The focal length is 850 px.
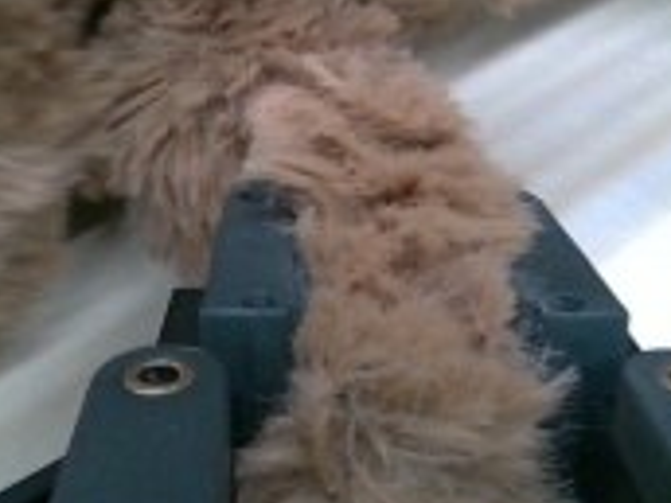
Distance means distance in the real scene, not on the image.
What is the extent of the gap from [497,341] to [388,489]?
0.017 m

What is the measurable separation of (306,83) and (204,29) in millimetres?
22

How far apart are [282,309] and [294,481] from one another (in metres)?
0.016

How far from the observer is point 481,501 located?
0.259 feet

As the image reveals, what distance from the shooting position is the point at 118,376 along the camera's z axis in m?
0.073

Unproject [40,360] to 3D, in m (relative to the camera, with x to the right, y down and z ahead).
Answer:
(-0.042, 0.016, 0.121)

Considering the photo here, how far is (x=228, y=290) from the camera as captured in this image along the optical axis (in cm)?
8.2

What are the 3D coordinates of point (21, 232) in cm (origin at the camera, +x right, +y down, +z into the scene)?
(-4.1, -0.3, 10.9)

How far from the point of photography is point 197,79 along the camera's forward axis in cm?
11.3

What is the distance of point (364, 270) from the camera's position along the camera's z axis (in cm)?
8.4

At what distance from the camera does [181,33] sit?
0.384 ft

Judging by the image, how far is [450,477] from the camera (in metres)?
0.078

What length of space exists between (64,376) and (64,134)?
0.112 feet

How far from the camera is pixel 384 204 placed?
0.300ft

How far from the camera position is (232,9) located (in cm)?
11.9

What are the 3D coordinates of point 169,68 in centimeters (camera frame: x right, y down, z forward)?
(-2.3, -2.5, 11.6)
